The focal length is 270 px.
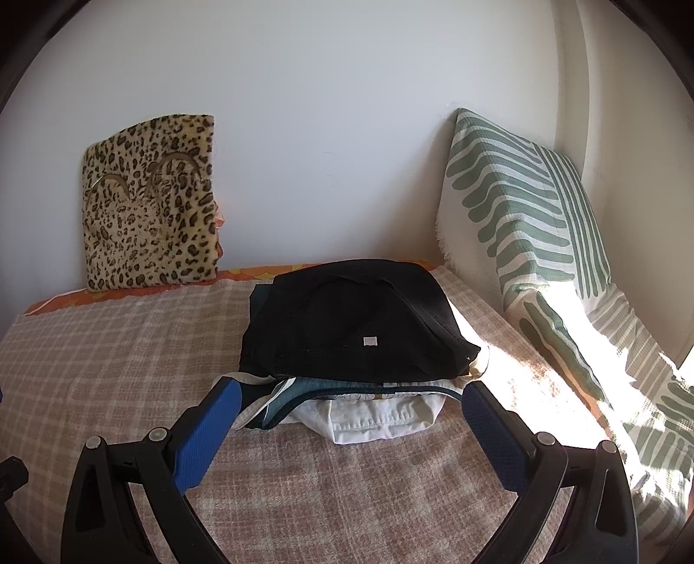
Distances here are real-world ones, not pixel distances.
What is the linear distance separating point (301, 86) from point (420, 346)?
0.554 meters

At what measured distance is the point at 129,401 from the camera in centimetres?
21.7

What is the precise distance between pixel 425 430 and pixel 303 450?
0.400 feet

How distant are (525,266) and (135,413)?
2.117 ft

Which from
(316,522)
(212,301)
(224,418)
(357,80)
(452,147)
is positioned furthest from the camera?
(452,147)

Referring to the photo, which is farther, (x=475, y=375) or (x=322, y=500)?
(x=475, y=375)

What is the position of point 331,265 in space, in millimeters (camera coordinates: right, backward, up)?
(-24, -356, 48)

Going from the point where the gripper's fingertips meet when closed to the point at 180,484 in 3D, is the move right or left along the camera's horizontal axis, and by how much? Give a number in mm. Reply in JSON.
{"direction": "left", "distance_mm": 51}

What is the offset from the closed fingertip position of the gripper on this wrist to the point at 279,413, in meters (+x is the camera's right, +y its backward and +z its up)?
(-0.061, -0.079, -0.059)

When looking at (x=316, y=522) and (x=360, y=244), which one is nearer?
(x=316, y=522)

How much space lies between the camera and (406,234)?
2.208 feet

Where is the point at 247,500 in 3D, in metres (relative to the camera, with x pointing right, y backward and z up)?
(-0.084, -0.164, -0.164)

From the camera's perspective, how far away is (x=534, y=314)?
1.343 feet

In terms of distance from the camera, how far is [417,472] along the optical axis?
19.8cm

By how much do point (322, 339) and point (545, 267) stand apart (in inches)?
20.82

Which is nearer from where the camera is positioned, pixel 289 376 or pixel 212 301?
pixel 289 376

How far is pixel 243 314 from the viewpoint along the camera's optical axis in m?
0.381

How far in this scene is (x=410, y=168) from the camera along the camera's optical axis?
0.587 meters

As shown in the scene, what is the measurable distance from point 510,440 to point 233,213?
1.986ft

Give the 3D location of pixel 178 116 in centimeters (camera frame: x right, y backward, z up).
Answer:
(-33.9, -35.2, 36.6)

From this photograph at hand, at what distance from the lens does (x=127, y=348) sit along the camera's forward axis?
28.5 centimetres

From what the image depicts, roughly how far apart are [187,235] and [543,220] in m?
0.777

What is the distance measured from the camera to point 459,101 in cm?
51.2

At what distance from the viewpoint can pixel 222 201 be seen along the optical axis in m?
0.507

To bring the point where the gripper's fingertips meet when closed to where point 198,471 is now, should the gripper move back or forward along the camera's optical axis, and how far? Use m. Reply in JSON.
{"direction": "back", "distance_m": 0.065}

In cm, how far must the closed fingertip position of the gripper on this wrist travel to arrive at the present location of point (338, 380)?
10.6

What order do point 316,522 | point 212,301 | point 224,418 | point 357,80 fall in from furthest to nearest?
point 357,80, point 212,301, point 316,522, point 224,418
